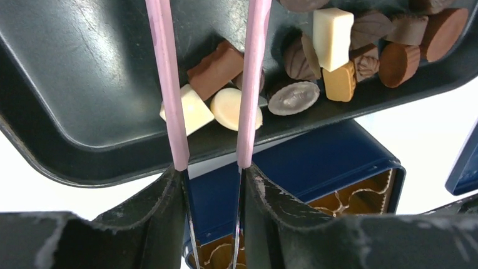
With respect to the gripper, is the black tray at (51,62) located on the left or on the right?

Left, judging by the image.

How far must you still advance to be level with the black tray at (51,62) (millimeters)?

Looks like 44 mm.

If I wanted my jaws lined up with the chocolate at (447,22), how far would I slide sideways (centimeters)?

I'd say 15.8 cm to the right.

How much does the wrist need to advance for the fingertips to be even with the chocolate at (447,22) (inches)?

Roughly 3.5 in.

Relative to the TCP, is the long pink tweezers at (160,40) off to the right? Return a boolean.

false

